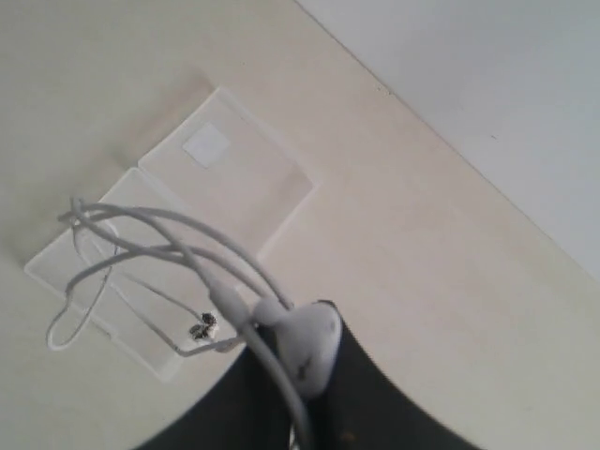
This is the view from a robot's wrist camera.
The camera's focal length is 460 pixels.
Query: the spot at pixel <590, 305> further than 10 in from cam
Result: yes
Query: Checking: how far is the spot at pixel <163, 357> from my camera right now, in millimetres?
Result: Roughly 312 mm.
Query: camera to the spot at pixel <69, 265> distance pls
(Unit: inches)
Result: Somewhere near 12.0 in.
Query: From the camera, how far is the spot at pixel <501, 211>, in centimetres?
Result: It's 45.5 cm away.
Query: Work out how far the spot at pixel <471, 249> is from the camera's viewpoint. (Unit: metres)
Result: Close to 0.432 m.
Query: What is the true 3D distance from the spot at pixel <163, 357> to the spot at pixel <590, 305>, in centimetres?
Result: It comes to 41.1 cm.
